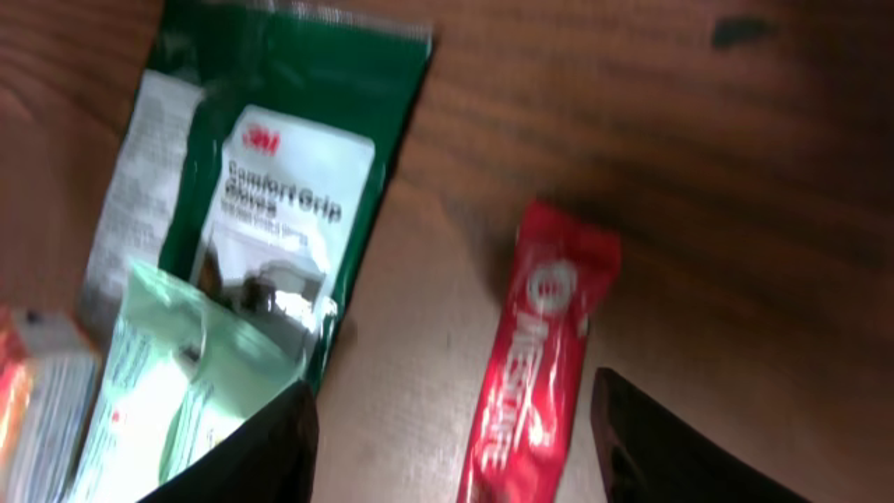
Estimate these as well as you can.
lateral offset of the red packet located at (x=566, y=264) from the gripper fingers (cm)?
It's 3.5 centimetres to the right.
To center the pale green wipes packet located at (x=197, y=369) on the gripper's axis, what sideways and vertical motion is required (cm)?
The gripper should go 7.8 centimetres to the left and 2.3 centimetres down.
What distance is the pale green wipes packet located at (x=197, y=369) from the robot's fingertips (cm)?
Close to 9.2 centimetres.
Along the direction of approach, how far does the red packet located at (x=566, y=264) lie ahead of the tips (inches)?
It's 1.7 inches.
